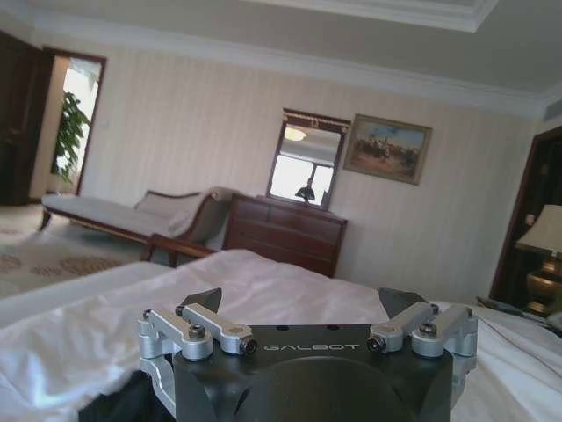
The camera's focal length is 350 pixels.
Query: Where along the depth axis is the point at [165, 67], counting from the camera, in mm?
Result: 3931 mm
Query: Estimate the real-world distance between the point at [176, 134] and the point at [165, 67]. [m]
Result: 0.783 m
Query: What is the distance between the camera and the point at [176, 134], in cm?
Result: 393.2 cm
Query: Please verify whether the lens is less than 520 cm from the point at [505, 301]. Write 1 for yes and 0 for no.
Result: 1
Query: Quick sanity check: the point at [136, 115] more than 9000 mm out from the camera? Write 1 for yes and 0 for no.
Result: 0
